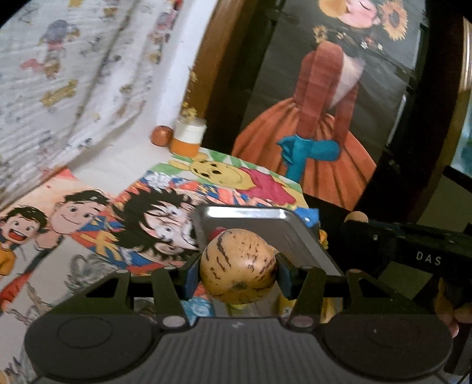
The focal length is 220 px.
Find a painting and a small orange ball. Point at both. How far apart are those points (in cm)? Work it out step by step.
Painting: at (324, 118), depth ≈ 74.9 cm
Small orange ball: at (161, 135), depth ≈ 56.6 cm
Gap across the image ≈ 56.2 cm
Depth gap = 74.9 - 56.6 = 18.3 cm
Straight-line distance = √(gap across the image² + depth gap²) = √(56.2² + 18.3²) = 59.1 cm
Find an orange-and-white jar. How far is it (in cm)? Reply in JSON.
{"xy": [189, 136], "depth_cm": 53.5}
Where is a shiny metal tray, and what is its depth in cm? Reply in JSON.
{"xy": [251, 216], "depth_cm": 39.4}
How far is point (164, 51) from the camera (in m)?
0.46
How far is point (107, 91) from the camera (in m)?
0.32
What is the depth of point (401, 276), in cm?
65.2
